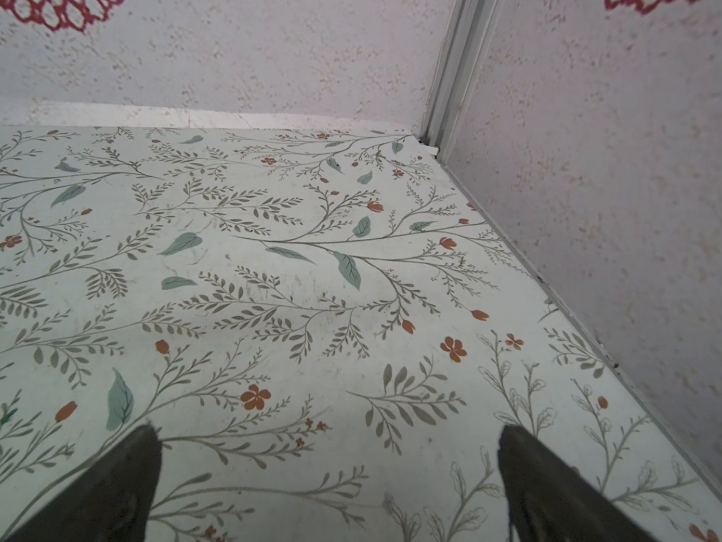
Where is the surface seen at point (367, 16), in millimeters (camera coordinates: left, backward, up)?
(-6, -419, 296)

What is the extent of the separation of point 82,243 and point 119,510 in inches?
9.21

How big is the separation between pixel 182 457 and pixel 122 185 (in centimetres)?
24.3

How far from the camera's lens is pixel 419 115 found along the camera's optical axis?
52.0 centimetres

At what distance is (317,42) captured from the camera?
1.377 feet

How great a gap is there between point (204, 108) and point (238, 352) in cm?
34.8

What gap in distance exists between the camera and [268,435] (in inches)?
7.12

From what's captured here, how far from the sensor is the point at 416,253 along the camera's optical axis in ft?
0.999

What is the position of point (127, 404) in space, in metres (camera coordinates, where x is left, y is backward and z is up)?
(0.122, -0.176, -0.065)

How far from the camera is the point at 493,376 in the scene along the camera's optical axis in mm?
233

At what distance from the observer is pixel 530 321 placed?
0.273 metres

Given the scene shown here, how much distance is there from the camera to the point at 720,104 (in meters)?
0.245

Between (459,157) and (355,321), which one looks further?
(459,157)

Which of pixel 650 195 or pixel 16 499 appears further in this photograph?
pixel 650 195

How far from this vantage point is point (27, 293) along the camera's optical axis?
206 millimetres

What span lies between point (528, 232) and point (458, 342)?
21.5cm

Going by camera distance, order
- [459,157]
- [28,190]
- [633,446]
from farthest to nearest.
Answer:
[459,157] > [28,190] > [633,446]

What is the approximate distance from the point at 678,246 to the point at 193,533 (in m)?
0.350

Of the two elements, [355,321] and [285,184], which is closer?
[355,321]

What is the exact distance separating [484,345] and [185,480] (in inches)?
7.56

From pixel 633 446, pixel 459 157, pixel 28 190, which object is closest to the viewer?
pixel 633 446

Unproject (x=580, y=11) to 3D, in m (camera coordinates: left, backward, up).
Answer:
(-0.198, -0.322, 0.221)

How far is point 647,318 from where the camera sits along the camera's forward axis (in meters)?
0.300
